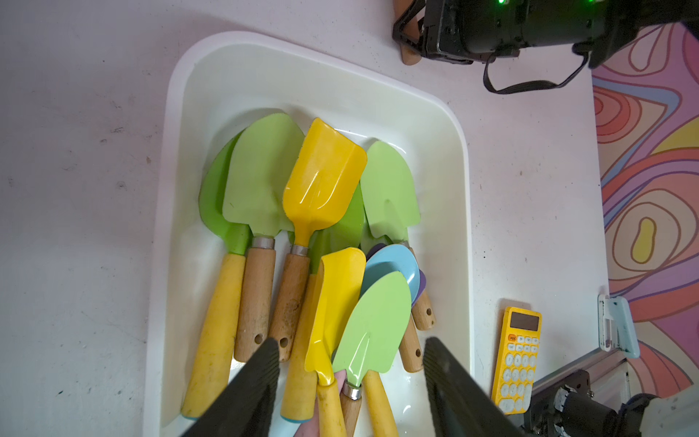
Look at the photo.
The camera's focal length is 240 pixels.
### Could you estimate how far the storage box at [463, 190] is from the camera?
roughly 24.1 cm

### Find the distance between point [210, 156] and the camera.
roughly 19.8 cm

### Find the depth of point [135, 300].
roughly 17.7 cm

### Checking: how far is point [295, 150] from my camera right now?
roughly 21.7 cm

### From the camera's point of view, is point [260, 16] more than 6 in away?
yes

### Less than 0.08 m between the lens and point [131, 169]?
no

